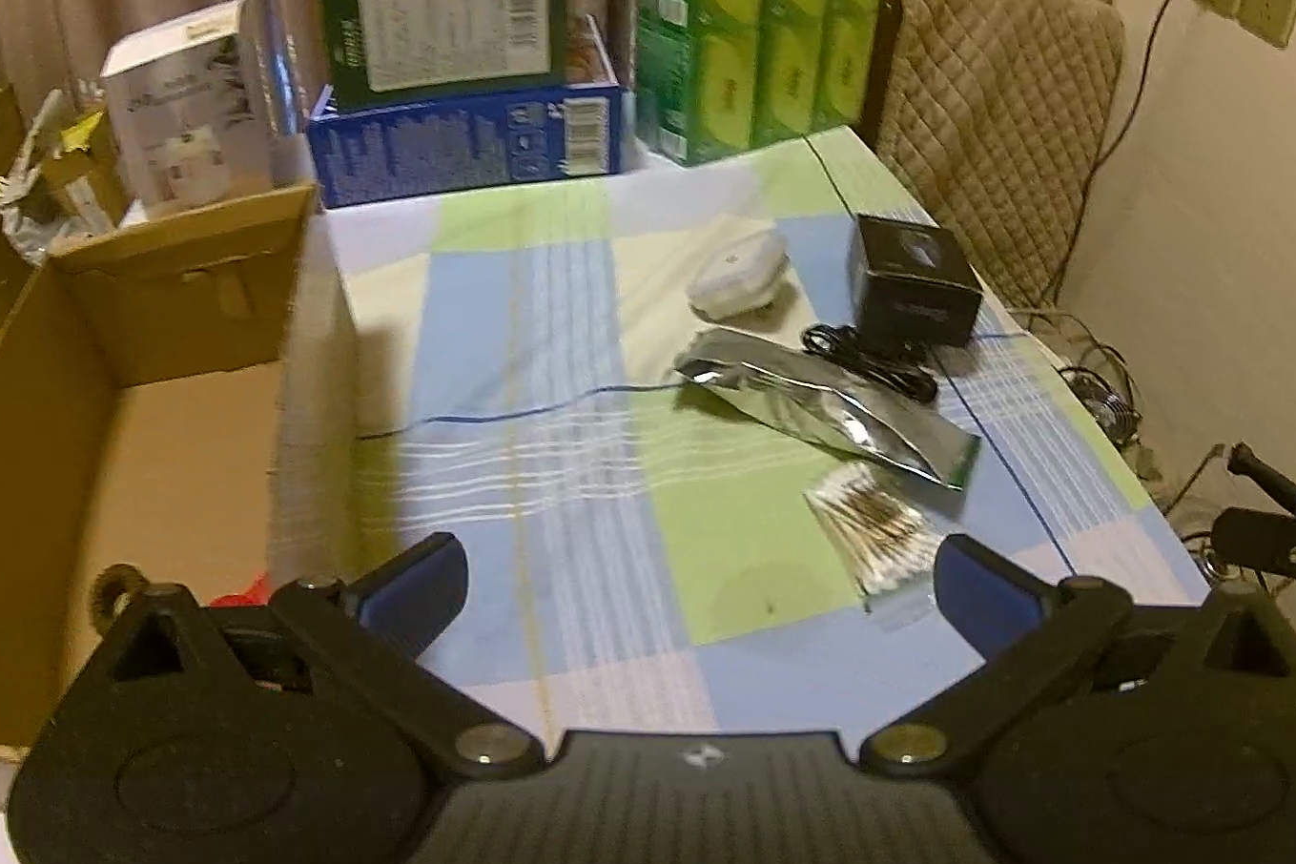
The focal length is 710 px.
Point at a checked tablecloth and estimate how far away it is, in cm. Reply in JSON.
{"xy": [551, 373], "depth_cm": 44.9}
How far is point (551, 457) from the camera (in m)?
0.402
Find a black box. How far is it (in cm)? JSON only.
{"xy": [914, 282], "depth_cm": 43.4}
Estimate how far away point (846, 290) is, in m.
0.538
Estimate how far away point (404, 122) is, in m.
0.536
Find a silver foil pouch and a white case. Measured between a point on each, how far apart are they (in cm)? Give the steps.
Silver foil pouch: pixel (818, 406), depth ≈ 39.7 cm
White case: pixel (737, 268), depth ≈ 47.4 cm
Offset across the image ≈ 9.8 cm
Depth offset = 47.4 − 39.7 = 7.7 cm
Straight-line distance = √(offset across the image² + depth offset²) = √(9.8² + 7.7²) = 12.5 cm
